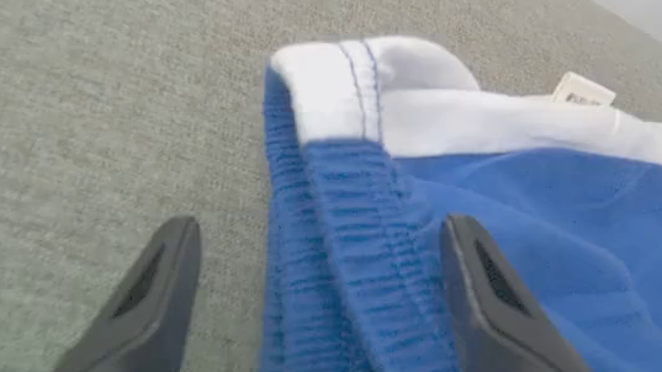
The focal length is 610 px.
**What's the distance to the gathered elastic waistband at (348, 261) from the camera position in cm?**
10

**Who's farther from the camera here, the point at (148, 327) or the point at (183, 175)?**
point at (183, 175)

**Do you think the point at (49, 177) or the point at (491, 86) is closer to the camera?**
point at (49, 177)

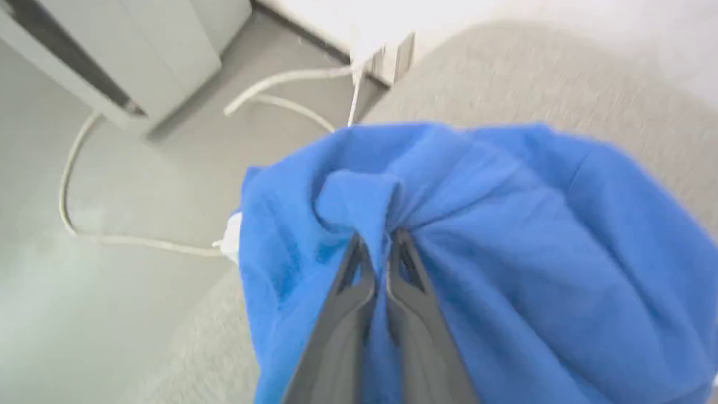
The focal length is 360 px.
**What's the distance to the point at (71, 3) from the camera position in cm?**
42

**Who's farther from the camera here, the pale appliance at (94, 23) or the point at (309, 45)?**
point at (309, 45)

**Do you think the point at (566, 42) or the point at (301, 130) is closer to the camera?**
point at (566, 42)

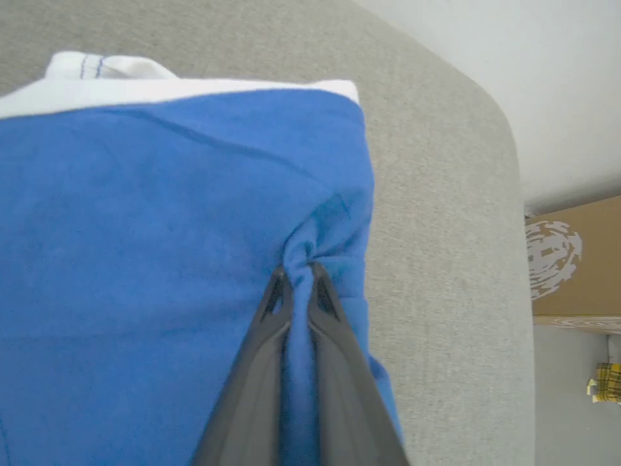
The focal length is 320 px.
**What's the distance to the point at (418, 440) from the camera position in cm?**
19

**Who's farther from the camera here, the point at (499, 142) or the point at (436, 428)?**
point at (499, 142)

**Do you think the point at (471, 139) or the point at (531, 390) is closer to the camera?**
point at (531, 390)

